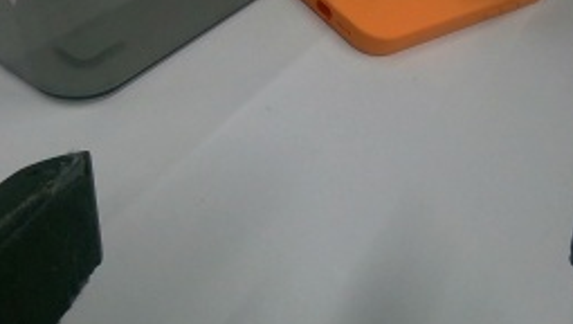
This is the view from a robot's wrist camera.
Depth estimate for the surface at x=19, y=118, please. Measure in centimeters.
Approximately 17.9 centimeters.

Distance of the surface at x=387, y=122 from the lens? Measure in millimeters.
Roughly 205 millimeters.

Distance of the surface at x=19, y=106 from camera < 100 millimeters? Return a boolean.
False

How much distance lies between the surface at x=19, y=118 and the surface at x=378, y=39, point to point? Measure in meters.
My estimate is 0.154 meters.

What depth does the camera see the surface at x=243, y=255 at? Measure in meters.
I'd say 0.158 meters.

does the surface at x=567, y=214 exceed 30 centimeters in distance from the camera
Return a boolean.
False

